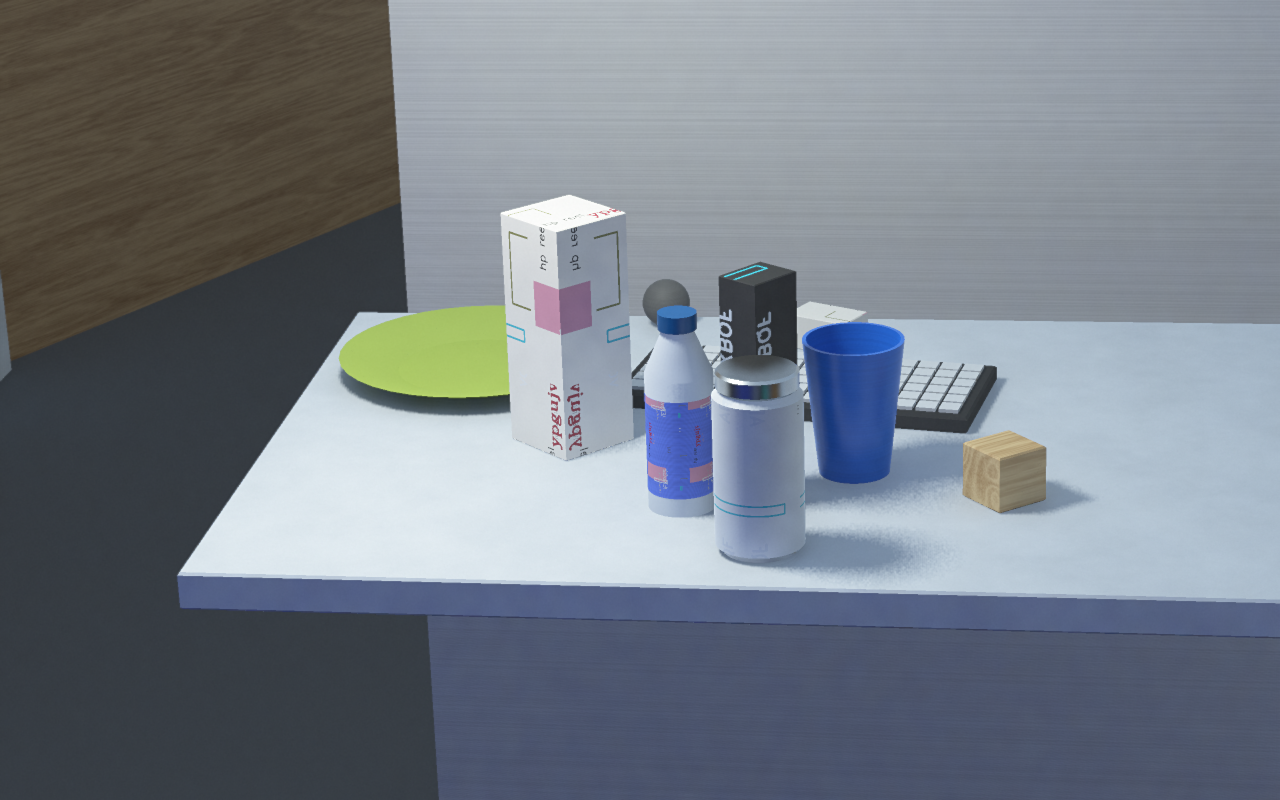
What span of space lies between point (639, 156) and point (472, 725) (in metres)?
0.660

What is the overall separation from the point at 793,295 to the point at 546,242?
0.211 meters

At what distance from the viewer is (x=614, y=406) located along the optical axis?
2.415m

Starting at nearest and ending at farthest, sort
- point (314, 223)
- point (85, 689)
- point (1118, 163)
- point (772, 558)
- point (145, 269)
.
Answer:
1. point (772, 558)
2. point (1118, 163)
3. point (85, 689)
4. point (145, 269)
5. point (314, 223)

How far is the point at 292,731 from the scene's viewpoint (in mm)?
3981

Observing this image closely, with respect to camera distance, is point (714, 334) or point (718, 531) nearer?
point (718, 531)

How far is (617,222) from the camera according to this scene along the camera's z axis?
236.7cm

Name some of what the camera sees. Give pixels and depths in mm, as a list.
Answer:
- bottle (679, 418): 2251 mm
- ball (664, 297): 2675 mm

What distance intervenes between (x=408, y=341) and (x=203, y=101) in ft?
10.439

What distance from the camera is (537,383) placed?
2.400 metres

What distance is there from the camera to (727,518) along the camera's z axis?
2186 mm

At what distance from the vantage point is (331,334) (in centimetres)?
550.4

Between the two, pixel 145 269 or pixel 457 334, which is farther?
pixel 145 269

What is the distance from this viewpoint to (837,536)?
223.5 cm

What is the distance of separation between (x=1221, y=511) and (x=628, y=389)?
48.6cm

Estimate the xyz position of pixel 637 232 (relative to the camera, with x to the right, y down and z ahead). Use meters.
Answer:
(-0.002, -0.166, 2.968)

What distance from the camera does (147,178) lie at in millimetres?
5639

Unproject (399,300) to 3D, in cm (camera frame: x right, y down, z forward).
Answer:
(-45.6, -18.9, 567.7)
